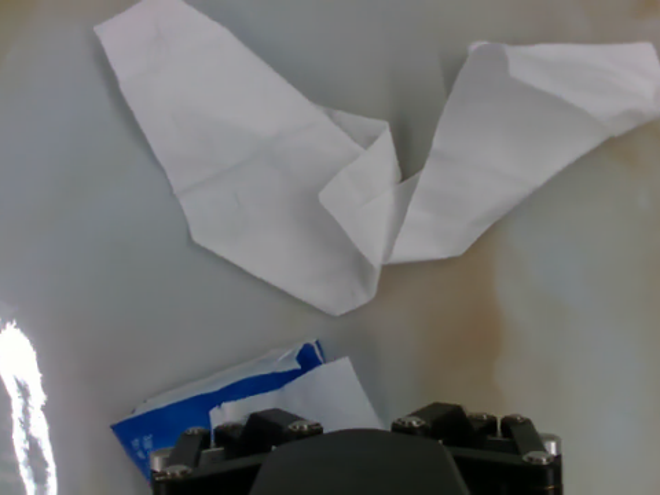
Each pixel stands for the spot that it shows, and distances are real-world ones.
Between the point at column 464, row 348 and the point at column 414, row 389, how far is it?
3.2 cm
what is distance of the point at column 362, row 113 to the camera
31.8 cm
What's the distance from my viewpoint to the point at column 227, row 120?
31.6 cm
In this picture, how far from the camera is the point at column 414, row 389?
30.8 cm
